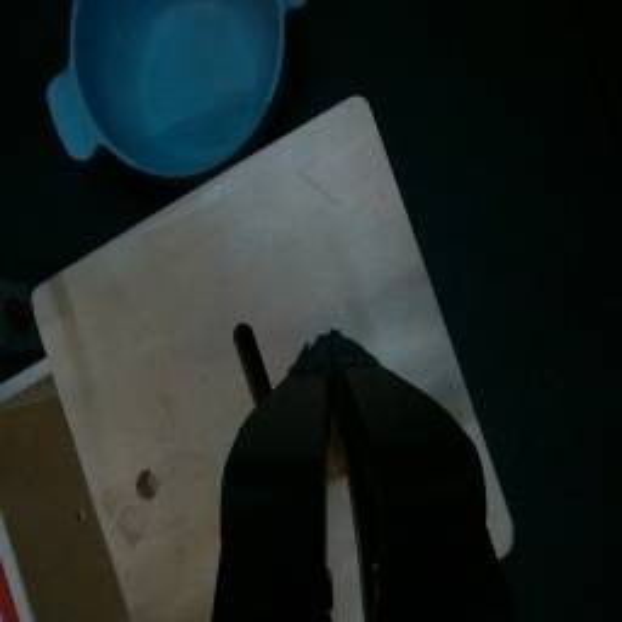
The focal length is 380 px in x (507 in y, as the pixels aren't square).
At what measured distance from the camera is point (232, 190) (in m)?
0.141

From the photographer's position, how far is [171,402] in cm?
13.9

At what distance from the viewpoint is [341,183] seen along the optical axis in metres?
0.140

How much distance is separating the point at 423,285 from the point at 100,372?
0.397ft

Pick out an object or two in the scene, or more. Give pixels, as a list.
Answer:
- blue bowl (181, 74)

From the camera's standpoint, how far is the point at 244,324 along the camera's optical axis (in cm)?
14.0

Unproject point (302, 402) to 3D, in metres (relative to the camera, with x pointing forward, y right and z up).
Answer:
(0.096, -0.002, -0.017)

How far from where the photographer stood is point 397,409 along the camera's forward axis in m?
0.092

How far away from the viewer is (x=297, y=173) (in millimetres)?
140

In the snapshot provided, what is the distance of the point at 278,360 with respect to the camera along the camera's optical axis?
0.138 metres

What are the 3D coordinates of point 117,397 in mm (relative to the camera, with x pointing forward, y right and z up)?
(140, -71, -24)

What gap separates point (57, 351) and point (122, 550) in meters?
0.060

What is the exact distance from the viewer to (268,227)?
14.0cm

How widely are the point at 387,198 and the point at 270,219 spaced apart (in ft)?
0.140

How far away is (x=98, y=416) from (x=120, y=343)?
0.022m
